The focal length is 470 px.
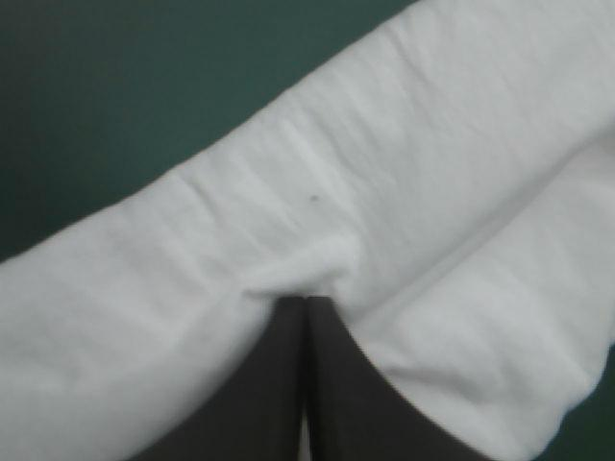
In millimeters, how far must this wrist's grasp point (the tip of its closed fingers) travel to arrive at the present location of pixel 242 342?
18

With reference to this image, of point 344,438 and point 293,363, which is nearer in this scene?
point 344,438

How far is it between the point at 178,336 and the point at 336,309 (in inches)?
1.50

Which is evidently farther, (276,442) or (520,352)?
(520,352)

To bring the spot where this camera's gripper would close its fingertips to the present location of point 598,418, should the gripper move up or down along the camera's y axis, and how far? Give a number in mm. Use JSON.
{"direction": "down", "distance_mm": 34}

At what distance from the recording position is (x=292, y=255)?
117 millimetres

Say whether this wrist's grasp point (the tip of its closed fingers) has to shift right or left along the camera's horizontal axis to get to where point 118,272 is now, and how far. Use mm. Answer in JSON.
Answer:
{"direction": "left", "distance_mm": 44}

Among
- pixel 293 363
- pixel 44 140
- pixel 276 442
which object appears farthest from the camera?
pixel 44 140

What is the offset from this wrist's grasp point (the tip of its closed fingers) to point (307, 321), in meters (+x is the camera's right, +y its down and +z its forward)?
(-0.001, -0.007, -0.018)

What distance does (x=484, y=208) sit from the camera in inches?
5.15

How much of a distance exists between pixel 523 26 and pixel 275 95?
0.08m

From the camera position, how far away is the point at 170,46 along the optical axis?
12.3cm

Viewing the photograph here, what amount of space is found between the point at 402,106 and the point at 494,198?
0.118ft

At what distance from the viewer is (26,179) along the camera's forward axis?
0.11 metres

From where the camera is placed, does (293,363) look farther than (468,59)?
No

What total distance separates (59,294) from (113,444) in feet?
0.11

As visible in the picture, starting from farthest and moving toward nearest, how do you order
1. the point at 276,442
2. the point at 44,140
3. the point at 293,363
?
the point at 44,140 → the point at 293,363 → the point at 276,442

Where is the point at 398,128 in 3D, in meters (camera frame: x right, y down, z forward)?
(0.025, -0.021, 0.128)

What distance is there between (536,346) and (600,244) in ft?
0.12

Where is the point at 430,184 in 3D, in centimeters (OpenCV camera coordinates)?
(3.4, -0.6, 12.8)

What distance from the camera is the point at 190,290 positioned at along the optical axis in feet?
0.36

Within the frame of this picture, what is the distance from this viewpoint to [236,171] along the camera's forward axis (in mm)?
119

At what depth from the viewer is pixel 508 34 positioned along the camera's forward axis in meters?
0.14

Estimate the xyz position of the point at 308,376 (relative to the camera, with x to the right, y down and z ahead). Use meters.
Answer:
(0.001, 0.035, 0.099)

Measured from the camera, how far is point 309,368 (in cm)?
9.7

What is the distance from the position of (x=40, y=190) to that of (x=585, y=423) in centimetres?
16.7

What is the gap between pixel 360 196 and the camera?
123 millimetres
